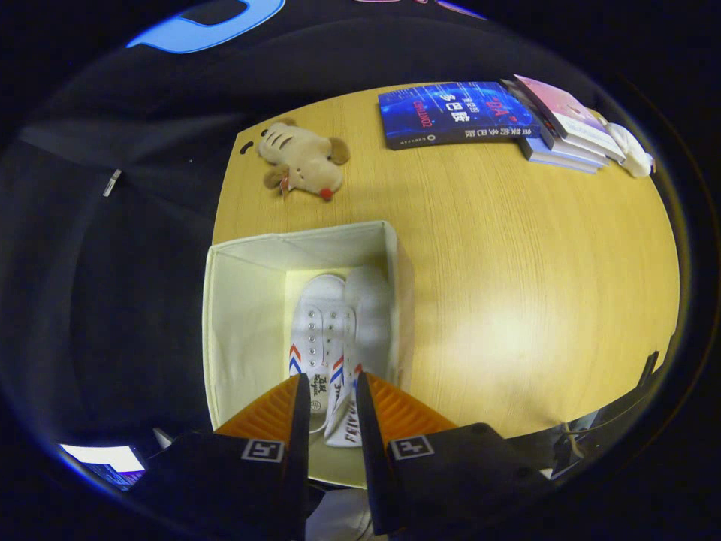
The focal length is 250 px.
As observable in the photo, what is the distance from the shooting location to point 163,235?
0.725 meters

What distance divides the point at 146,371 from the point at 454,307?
98.5 centimetres

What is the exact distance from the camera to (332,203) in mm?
404

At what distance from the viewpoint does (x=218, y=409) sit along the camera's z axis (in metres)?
0.216

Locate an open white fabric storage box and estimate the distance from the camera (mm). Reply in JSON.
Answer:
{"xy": [244, 315], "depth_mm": 284}

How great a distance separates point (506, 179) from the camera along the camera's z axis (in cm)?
31.7

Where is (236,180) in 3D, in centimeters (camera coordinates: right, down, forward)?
(-29.7, -26.0, 51.7)

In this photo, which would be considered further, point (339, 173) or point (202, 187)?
point (202, 187)

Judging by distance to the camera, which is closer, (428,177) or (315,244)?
(315,244)

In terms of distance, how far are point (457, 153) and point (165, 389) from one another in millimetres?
1179

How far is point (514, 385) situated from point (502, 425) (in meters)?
0.077

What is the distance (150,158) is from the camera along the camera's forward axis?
0.562 meters

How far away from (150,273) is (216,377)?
751 millimetres

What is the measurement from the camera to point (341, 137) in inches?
16.96

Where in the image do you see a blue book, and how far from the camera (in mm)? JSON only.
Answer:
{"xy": [454, 113], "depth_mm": 307}

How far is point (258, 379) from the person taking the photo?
0.956 feet

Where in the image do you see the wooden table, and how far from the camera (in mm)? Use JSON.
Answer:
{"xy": [522, 285], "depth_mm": 288}

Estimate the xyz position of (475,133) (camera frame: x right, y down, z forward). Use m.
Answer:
(0.192, -0.252, 0.305)

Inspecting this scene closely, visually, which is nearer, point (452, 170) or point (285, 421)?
point (285, 421)

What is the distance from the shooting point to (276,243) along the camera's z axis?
0.242 m

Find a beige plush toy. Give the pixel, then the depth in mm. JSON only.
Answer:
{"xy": [304, 161], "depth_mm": 366}
